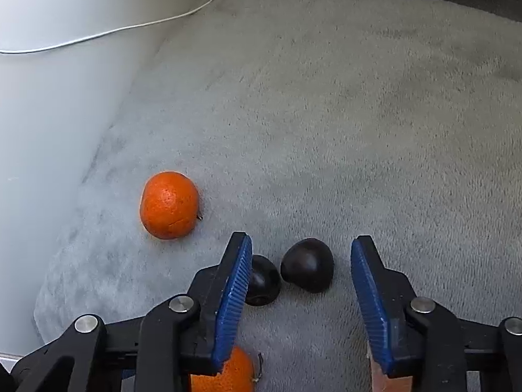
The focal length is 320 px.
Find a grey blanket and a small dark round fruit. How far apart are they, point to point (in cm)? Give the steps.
Grey blanket: pixel (506, 165), depth ≈ 11.5 cm
Small dark round fruit: pixel (308, 262), depth ≈ 13.1 cm
Difference across the image ≈ 9.2 cm
Depth difference = 13.1 - 11.5 = 1.6 cm
Total distance = √(difference across the image² + depth difference²) = √(9.2² + 1.6²) = 9.3 cm
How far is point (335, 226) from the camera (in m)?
0.145
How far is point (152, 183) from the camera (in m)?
0.175
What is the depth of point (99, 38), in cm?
25.9
